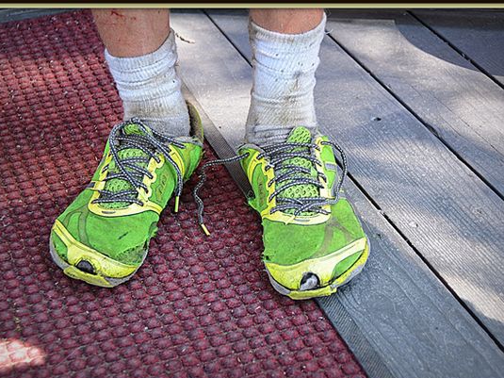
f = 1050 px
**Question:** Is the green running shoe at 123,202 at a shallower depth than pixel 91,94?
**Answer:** yes

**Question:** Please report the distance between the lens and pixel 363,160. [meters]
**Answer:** around 1.395 meters

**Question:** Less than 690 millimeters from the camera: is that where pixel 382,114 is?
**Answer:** no

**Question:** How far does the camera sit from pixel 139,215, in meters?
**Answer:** around 1.250 meters

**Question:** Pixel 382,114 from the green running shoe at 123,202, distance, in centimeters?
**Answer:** around 41.9 centimeters

